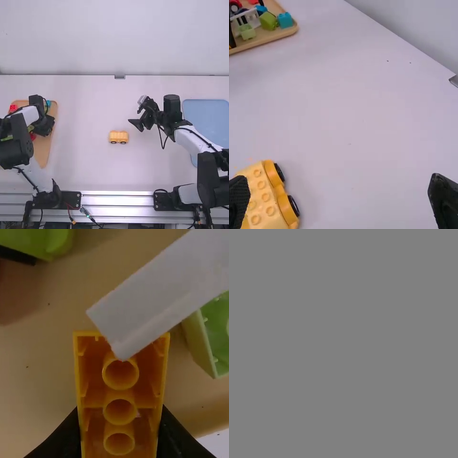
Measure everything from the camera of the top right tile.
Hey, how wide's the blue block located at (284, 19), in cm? roughly 3.6 cm
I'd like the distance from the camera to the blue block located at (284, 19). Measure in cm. roughly 46.9 cm
